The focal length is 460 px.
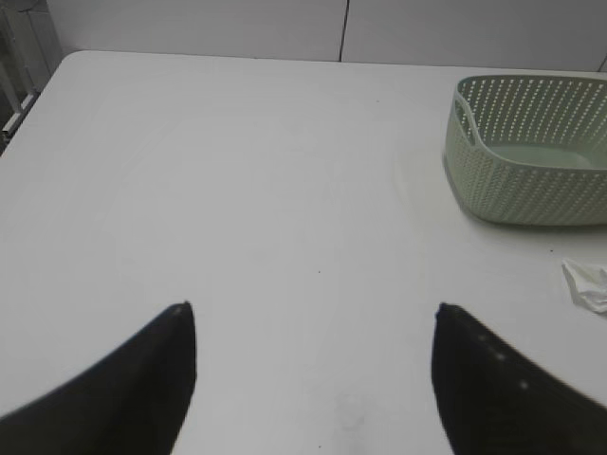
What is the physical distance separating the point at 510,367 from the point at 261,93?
1.943ft

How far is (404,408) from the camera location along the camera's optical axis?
355mm

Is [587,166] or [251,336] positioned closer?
[251,336]

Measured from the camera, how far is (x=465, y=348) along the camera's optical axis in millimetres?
97

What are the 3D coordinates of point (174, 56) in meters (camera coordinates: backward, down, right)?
(-0.688, -0.232, -0.193)

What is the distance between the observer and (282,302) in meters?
0.410

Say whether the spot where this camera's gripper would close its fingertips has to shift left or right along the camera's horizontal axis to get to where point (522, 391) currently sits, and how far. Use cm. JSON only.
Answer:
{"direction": "right", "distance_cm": 3.4}

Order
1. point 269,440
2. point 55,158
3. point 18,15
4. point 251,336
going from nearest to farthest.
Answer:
1. point 269,440
2. point 251,336
3. point 55,158
4. point 18,15

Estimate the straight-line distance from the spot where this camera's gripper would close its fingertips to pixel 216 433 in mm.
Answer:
254

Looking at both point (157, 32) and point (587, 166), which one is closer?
point (587, 166)

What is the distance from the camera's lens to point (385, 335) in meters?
0.396

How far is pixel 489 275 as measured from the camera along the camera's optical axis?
0.447 metres

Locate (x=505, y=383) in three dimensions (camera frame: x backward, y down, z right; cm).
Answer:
(-8.2, 2.9, 3.5)

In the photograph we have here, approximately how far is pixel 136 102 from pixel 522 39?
1.910ft

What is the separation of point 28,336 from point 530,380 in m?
0.391

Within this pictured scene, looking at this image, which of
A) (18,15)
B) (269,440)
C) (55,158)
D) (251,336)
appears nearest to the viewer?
(269,440)

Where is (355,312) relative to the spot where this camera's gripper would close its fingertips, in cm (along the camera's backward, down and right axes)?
(-28.9, 5.4, 4.1)

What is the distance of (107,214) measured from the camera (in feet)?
1.520

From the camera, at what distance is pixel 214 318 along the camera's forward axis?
0.394m

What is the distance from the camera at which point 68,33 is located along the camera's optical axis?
676 millimetres

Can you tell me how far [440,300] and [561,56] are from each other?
553 millimetres

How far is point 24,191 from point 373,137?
393mm

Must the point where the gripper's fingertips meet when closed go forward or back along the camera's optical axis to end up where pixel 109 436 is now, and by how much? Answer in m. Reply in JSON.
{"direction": "back", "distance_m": 0.048}

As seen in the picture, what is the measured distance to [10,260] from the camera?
1.369ft

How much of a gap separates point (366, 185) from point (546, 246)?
0.638 ft

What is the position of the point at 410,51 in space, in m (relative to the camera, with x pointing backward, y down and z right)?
(-0.730, -0.254, 0.162)

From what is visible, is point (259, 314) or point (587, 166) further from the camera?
point (587, 166)
